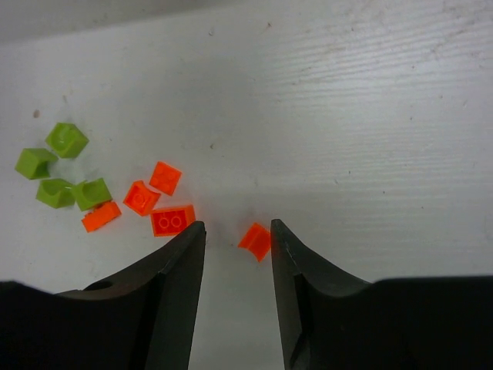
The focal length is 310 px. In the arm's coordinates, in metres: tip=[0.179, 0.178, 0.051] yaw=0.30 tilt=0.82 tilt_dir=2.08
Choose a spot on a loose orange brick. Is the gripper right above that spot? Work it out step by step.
Loose orange brick: at (254, 240)
Where the gripper would land: (251, 215)
Gap right in the picture ≈ 0.002 m
Gap up in the picture ≈ -0.015 m
Picture right, in the arm's axes = (cos(yaw), sin(yaw)) = (cos(0.30), sin(0.30)) = (0.955, 0.296)
Picture up, in the arm's axes = (-sin(yaw), cos(yaw)) = (-0.296, 0.955)
Move = gap right × picture right + gap up × picture up = 0.002 × (0.955, 0.296) + (-0.015) × (-0.296, 0.955) = (0.006, -0.014) m
Target = tip + move = (0.179, 0.178) + (0.006, -0.014) = (0.185, 0.164) m
Distance to move = √(0.006² + (-0.014)²) = 0.015 m
Lined up (within 0.02 m)? 0.015 < 0.02, so yes
